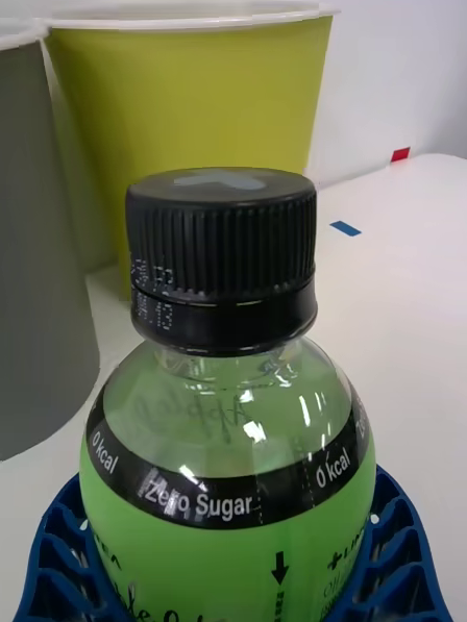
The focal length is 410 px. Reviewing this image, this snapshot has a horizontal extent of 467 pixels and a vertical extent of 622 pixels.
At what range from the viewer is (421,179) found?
61.1 centimetres

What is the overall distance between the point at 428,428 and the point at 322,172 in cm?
41.5

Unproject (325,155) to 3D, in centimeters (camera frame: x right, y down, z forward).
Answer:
(12.9, -21.7, 57.6)

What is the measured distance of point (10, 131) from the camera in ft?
0.62

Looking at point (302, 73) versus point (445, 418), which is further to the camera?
point (445, 418)

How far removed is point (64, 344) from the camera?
0.27 metres

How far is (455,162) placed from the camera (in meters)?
0.66

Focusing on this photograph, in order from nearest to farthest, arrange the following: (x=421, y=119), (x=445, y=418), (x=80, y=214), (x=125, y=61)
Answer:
(x=125, y=61), (x=445, y=418), (x=80, y=214), (x=421, y=119)

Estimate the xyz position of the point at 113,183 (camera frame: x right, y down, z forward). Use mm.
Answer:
(-85, -90, 290)

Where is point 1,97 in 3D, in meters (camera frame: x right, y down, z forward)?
(-0.102, -0.094, 0.180)

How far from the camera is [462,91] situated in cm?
65.4

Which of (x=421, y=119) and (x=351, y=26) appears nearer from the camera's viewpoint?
(x=351, y=26)

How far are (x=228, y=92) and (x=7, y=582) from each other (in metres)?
0.30

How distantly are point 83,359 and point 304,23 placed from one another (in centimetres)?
26.0

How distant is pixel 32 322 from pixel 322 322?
0.797 ft

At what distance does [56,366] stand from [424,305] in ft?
1.06

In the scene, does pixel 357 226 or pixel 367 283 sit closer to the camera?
pixel 367 283

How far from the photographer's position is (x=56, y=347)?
26.3 cm

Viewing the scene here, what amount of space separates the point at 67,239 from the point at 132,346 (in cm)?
12.9

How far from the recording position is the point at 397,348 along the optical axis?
1.138ft

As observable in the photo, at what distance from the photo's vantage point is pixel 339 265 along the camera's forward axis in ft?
1.47

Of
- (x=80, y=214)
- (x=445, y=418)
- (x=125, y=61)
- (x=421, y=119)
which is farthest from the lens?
(x=421, y=119)

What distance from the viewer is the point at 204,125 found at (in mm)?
248
